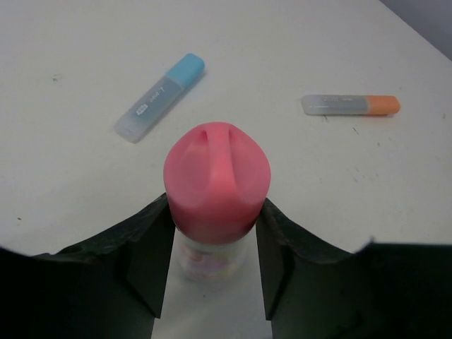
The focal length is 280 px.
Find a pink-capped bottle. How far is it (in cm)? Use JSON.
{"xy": [215, 169], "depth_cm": 9.0}
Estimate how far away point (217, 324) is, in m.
0.187
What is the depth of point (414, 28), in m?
0.475
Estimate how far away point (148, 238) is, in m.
0.097
